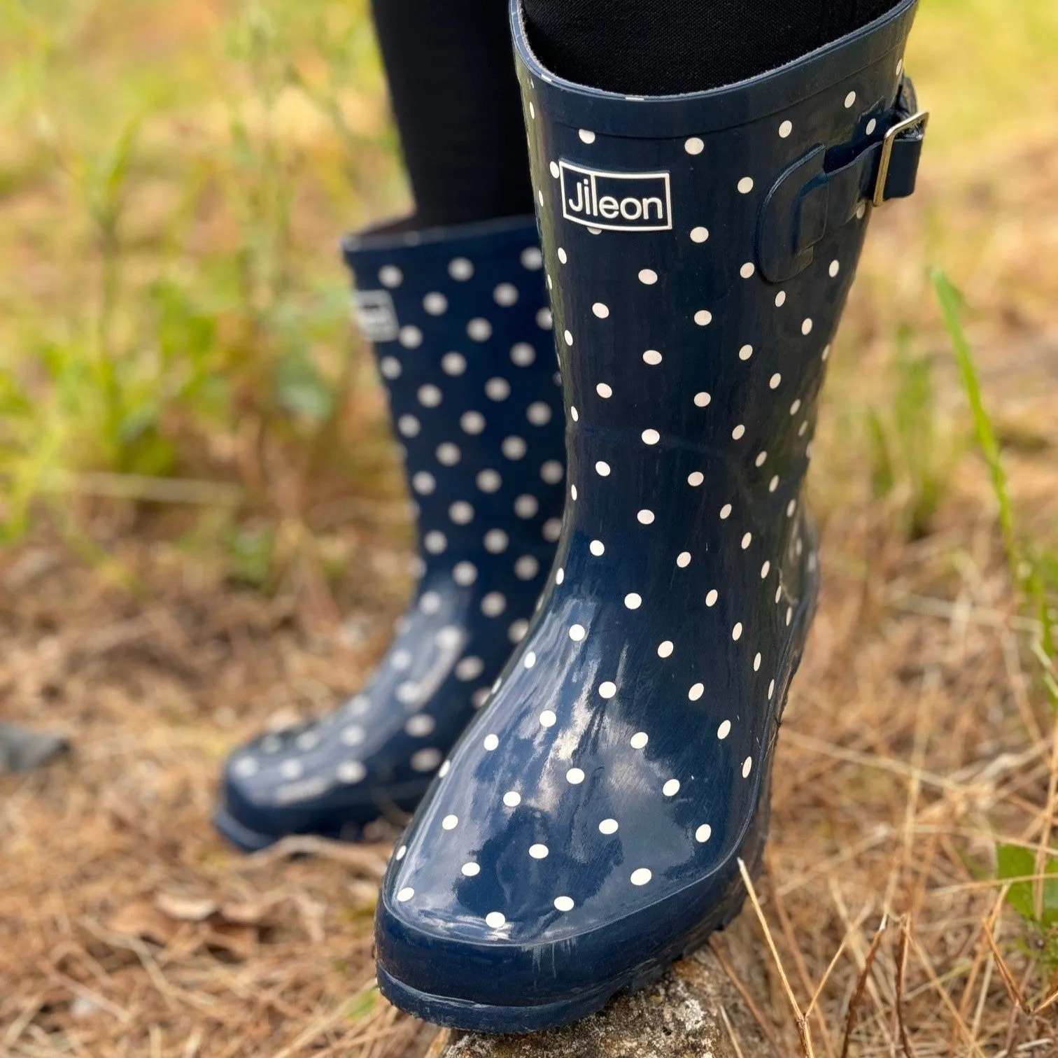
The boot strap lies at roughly 28.7 inches from the camera.
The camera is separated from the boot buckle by 29.1 inches.
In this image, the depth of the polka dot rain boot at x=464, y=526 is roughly 39.0 inches.
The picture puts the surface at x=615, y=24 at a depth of 28.3 inches.
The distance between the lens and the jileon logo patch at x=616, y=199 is 28.1 inches.
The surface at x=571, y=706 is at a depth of 30.2 inches.
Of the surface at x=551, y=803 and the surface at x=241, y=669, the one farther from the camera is the surface at x=241, y=669.
